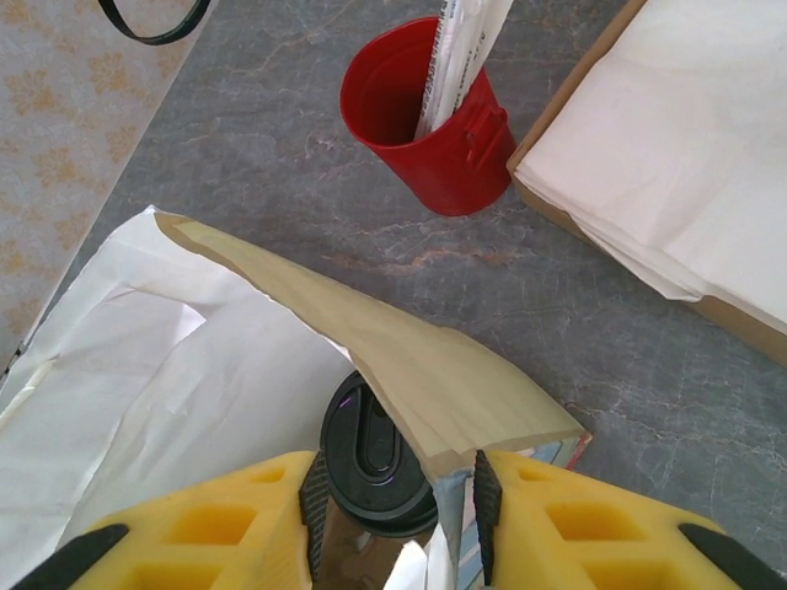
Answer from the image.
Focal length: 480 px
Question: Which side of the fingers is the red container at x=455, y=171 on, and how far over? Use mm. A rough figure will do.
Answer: 38 millimetres to the right

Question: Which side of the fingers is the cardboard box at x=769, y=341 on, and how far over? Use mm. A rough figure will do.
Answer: 202 millimetres to the right

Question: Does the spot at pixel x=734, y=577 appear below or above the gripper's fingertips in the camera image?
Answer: below

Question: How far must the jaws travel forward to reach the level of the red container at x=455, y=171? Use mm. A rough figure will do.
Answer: 258 millimetres

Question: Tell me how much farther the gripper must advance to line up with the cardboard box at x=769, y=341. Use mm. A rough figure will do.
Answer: 154 millimetres

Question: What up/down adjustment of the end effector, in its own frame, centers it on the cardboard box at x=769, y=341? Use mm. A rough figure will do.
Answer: 66 millimetres down

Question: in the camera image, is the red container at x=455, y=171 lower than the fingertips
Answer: no

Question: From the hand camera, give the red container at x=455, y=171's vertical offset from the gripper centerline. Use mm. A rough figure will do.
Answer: 3 millimetres up

